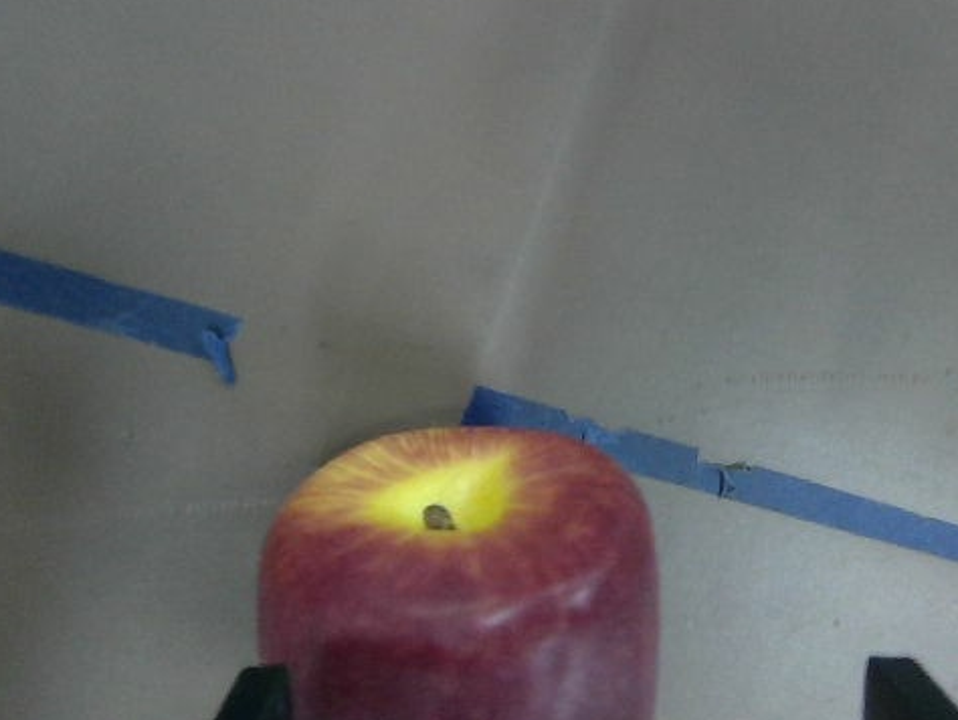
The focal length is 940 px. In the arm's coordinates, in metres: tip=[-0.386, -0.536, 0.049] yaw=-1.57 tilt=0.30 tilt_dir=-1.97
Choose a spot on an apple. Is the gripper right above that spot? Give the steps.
Apple: pixel (459, 585)
Where the gripper would land: (571, 681)
Error right in the image ≈ -0.018 m
Error up in the image ≈ 0.019 m
Image right, in the arm's axes = (cos(yaw), sin(yaw)) = (cos(-1.57), sin(-1.57)) = (0.001, -1.000)
Image up, in the arm's axes = (-sin(yaw), cos(yaw)) = (1.000, 0.001)
Move = error right × image right + error up × image up = -0.018 × (0.001, -1.000) + 0.019 × (1.000, 0.001) = (0.019, 0.018) m
Goal = tip + move = (-0.386, -0.536) + (0.019, 0.018) = (-0.367, -0.518) m
Length of the move = √(0.019² + 0.018²) = 0.026 m
Lined up (within 0.02 m)? 0.026 ≥ 0.02, so no
